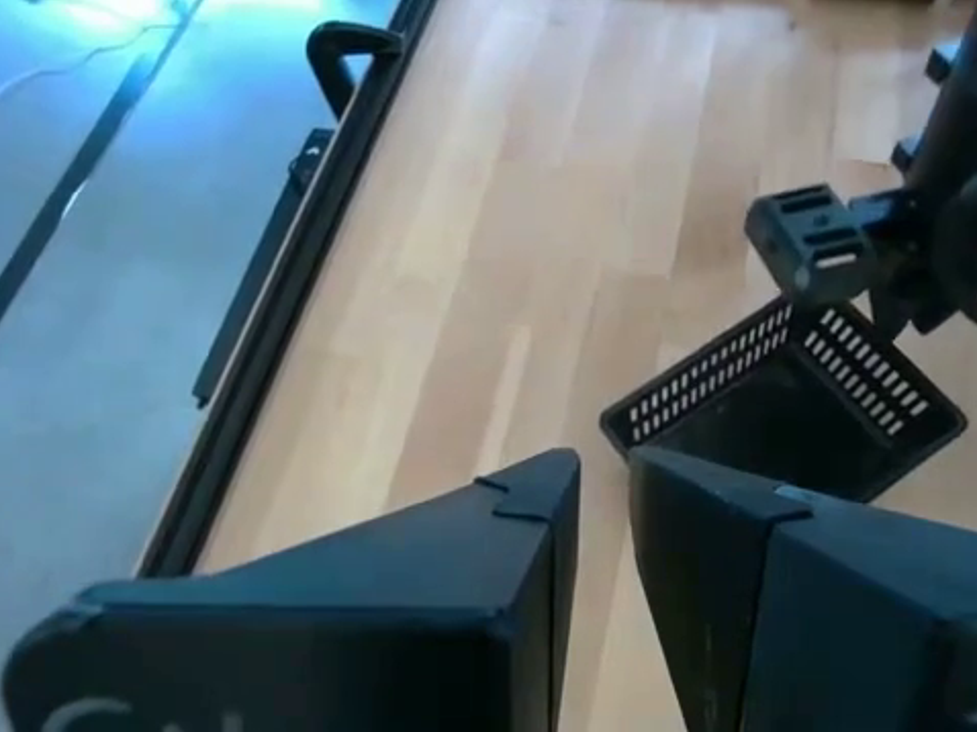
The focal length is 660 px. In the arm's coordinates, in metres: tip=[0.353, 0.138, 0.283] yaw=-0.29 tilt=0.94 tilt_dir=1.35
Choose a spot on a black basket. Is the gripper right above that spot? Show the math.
Black basket: at (802, 405)
Spot straight below the gripper: (615, 707)
Gap right in the image ≈ 0.123 m
Gap up in the image ≈ 0.160 m
Image right, in the arm's axes = (cos(yaw), sin(yaw)) = (cos(-0.29), sin(-0.29)) = (0.958, -0.286)
Image up, in the arm's axes = (-sin(yaw), cos(yaw)) = (0.286, 0.958)
Move = gap right × image right + gap up × image up = 0.123 × (0.958, -0.286) + 0.160 × (0.286, 0.958) = (0.164, 0.118) m
Goal = tip + move = (0.353, 0.138) + (0.164, 0.118) = (0.517, 0.256) m
Length of the move = √(0.164² + 0.118²) = 0.202 m
Lined up (within 0.02 m)? 0.202 ≥ 0.02, so no
